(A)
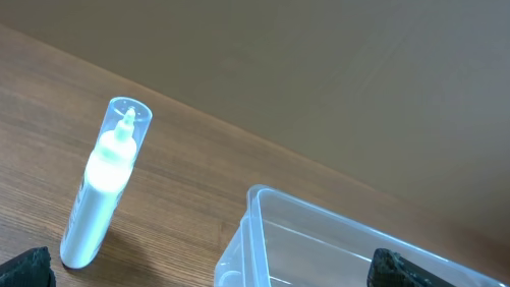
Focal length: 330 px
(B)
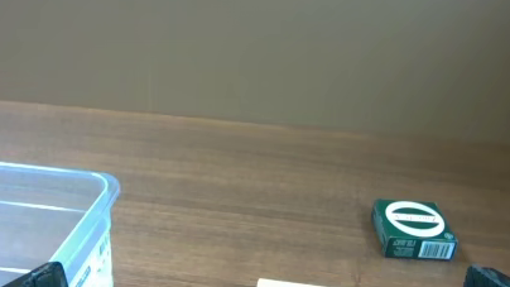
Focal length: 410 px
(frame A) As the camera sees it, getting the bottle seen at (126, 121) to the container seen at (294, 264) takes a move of 13.5 cm right, 12.8 cm down and 9.2 cm forward.
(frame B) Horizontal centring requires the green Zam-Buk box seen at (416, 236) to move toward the left.
